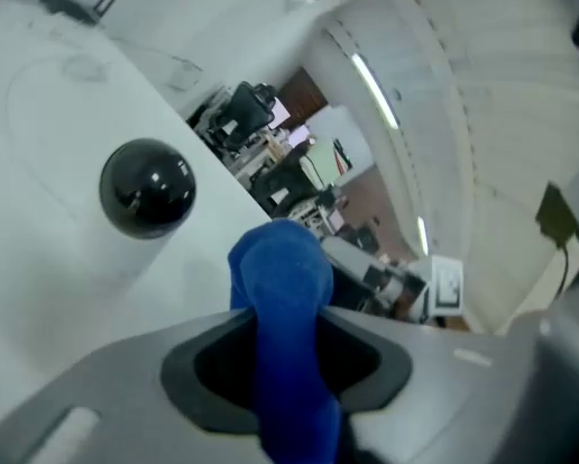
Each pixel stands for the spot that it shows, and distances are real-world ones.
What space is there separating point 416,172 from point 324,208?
2188mm

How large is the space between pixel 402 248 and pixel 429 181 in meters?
2.650

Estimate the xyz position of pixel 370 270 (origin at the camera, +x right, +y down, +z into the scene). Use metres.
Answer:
(0.085, 0.040, 0.168)

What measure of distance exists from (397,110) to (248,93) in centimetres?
256.1

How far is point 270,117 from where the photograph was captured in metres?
1.483

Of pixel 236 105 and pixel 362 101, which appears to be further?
pixel 362 101

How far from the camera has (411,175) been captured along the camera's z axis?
312.8 cm

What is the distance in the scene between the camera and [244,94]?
1302 mm

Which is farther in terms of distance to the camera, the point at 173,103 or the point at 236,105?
the point at 236,105

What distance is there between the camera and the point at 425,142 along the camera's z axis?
214.7cm

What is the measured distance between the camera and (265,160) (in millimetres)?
1671

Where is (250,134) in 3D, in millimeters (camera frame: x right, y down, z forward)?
(-398, -1035, 1599)

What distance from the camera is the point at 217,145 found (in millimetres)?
1692

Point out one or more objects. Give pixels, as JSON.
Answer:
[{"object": "blue cloth", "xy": [279, 276]}]

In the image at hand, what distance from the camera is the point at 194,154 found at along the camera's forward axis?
28.7cm

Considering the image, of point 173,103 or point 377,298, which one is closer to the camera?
point 377,298

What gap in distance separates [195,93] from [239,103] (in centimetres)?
44.6

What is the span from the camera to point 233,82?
1698 mm
